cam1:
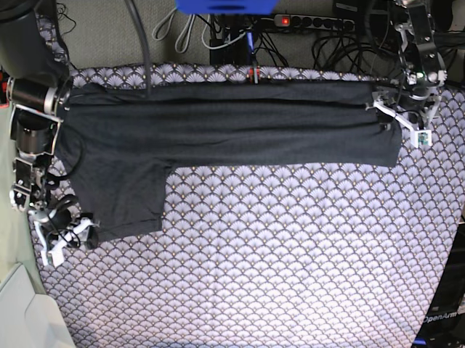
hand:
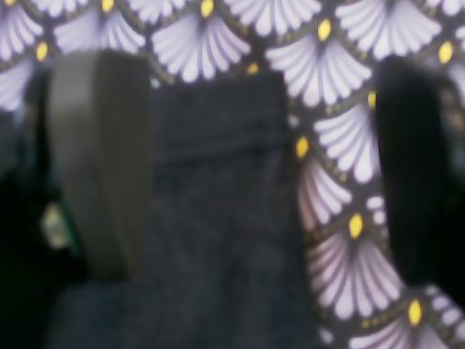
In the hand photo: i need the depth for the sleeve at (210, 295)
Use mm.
158 mm
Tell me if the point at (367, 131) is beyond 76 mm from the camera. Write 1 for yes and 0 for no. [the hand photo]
1
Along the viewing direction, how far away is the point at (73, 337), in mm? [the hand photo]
164 mm
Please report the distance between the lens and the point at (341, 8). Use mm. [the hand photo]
168 mm
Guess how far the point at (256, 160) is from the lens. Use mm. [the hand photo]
163 mm
